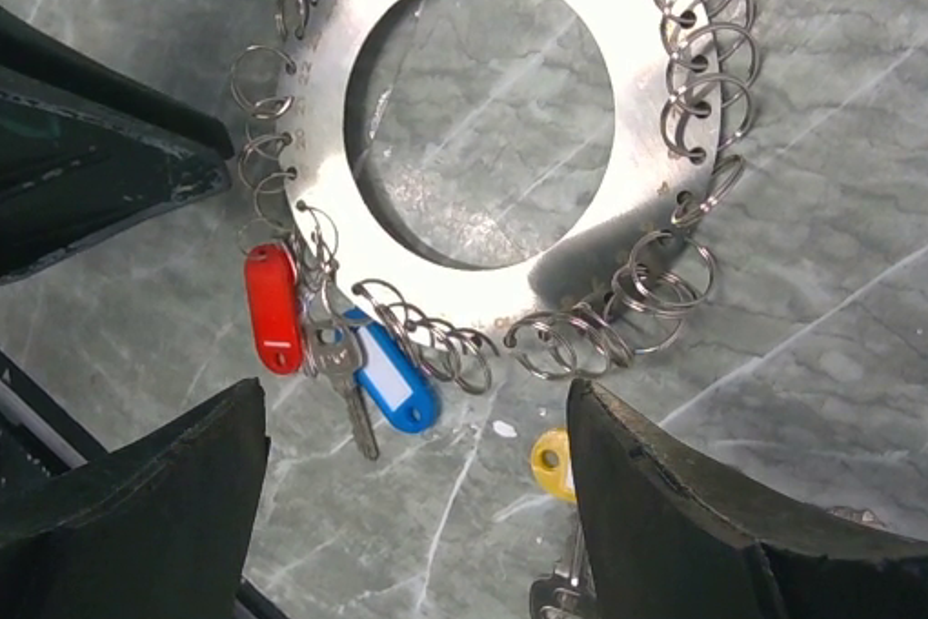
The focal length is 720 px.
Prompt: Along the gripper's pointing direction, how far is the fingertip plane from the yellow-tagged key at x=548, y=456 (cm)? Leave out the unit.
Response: 2.7

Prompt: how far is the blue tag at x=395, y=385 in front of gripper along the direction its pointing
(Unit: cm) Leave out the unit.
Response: 5.3

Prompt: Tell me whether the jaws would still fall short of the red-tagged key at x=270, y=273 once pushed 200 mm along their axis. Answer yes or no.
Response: no

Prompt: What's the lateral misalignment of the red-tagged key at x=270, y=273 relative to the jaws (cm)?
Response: 5.6 left

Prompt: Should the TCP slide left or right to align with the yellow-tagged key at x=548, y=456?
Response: right

